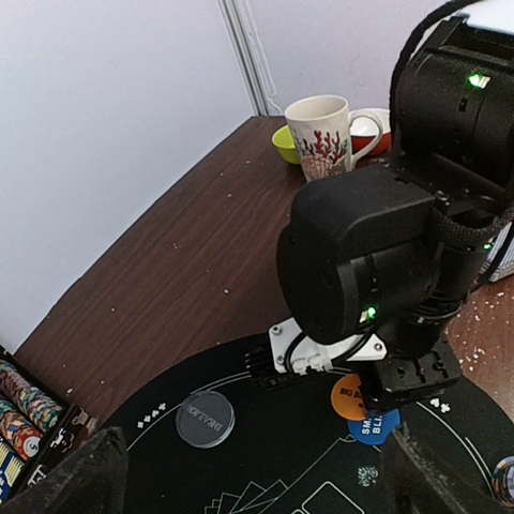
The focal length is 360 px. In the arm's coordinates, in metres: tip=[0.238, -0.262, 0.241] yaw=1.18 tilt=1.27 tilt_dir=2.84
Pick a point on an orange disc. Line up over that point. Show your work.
Orange disc: pixel (345, 396)
Going straight down, the gripper lands: below the picture
Offset right in the picture: about 0.024 m
Offset up in the picture: about 0.120 m
Picture right, in the arm's axes = (cos(yaw), sin(yaw)) = (cos(1.18), sin(1.18)) = (0.381, 0.925)
Picture up, in the arm's axes = (-sin(yaw), cos(yaw)) = (-0.925, 0.381)
Move = offset right * picture right + offset up * picture up = 0.024 * (0.381, 0.925) + 0.120 * (-0.925, 0.381) = (-0.102, 0.068) m
Goal = tip + move = (0.238, -0.262) + (-0.102, 0.068) = (0.136, -0.194) m
Distance to move = sqrt((-0.102)^2 + 0.068^2) = 0.123 m
Lined up already (within 0.02 m)? 0.123 >= 0.02, so no
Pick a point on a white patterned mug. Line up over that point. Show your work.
White patterned mug: pixel (319, 120)
Going straight down, the gripper lands: below the picture
Offset right in the picture: about 0.065 m
Offset up in the picture: about 0.427 m
Picture right, in the arm's axes = (cos(yaw), sin(yaw)) = (cos(1.18), sin(1.18)) = (0.381, 0.925)
Picture up, in the arm's axes = (-sin(yaw), cos(yaw)) = (-0.925, 0.381)
Move = offset right * picture right + offset up * picture up = 0.065 * (0.381, 0.925) + 0.427 * (-0.925, 0.381) = (-0.370, 0.223) m
Goal = tip + move = (0.238, -0.262) + (-0.370, 0.223) = (-0.132, -0.039) m
Distance to move = sqrt((-0.370)^2 + 0.223^2) = 0.432 m
Lined up already (within 0.02 m)? 0.432 >= 0.02, so no
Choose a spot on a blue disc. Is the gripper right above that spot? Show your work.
Blue disc: pixel (372, 431)
Going straight down, the gripper lands: below the picture
Offset right in the picture: about 0.044 m
Offset up in the picture: about 0.081 m
Picture right, in the arm's axes = (cos(yaw), sin(yaw)) = (cos(1.18), sin(1.18)) = (0.381, 0.925)
Picture up, in the arm's axes = (-sin(yaw), cos(yaw)) = (-0.925, 0.381)
Move = offset right * picture right + offset up * picture up = 0.044 * (0.381, 0.925) + 0.081 * (-0.925, 0.381) = (-0.058, 0.072) m
Goal = tip + move = (0.238, -0.262) + (-0.058, 0.072) = (0.180, -0.190) m
Distance to move = sqrt((-0.058)^2 + 0.072^2) = 0.092 m
Lined up (within 0.02 m)? 0.092 >= 0.02, so no
